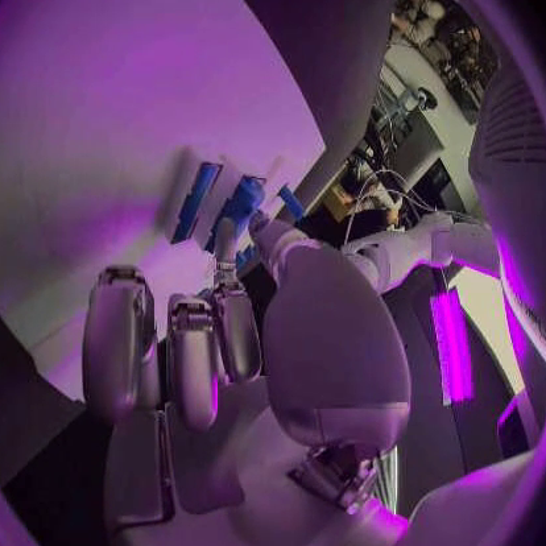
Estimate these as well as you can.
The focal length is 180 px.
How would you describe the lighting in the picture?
Dim, with a strong purple tint
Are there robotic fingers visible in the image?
Yes, several robotic fingers are visible.
What distance is the point at 190,166 from the camera at?
0.084 meters
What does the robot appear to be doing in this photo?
It seems to be gripping or handling a small blue item with its fingers.
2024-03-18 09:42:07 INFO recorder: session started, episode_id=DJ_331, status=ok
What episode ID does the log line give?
DJ_331
